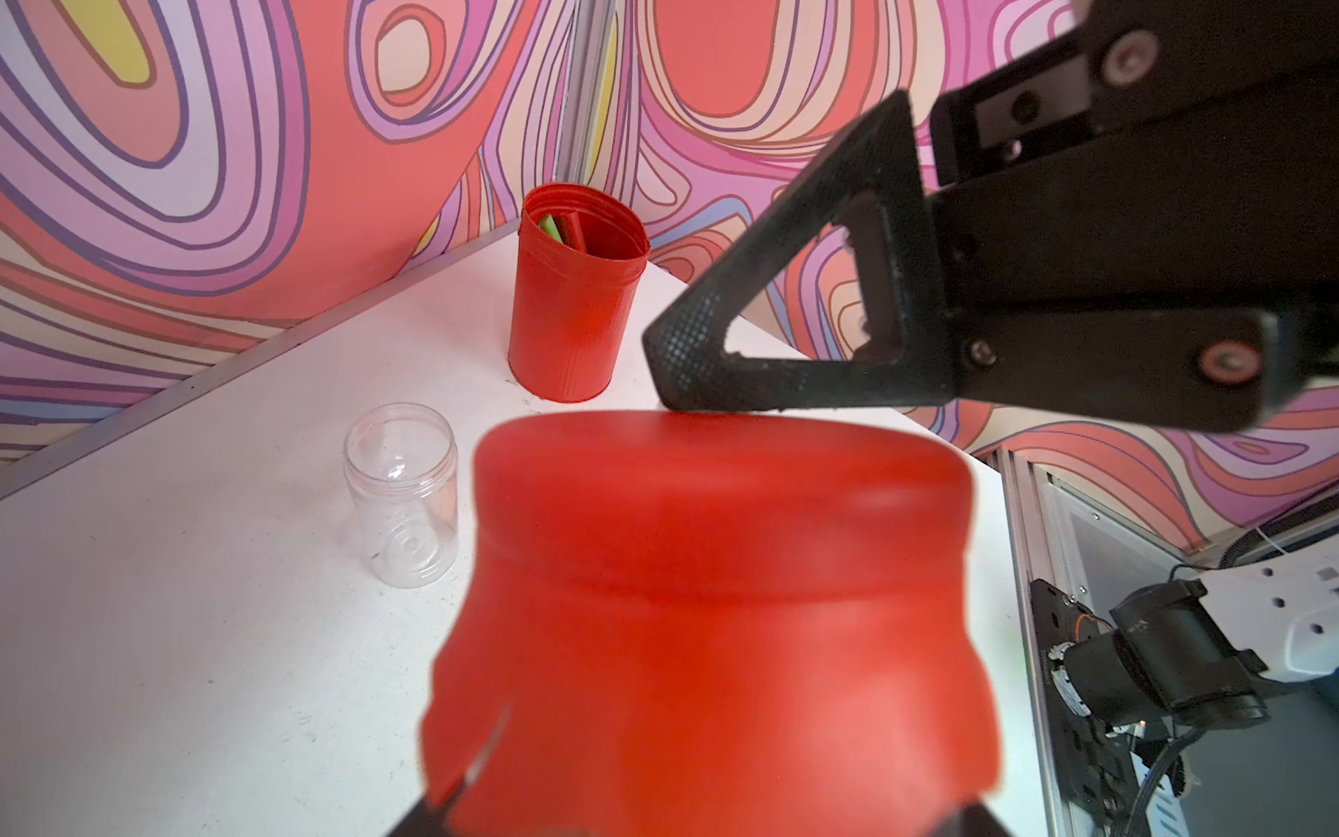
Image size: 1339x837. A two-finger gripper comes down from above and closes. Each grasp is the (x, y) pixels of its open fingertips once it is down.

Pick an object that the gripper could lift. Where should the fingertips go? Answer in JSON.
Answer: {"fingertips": [[326, 489], [475, 464]]}

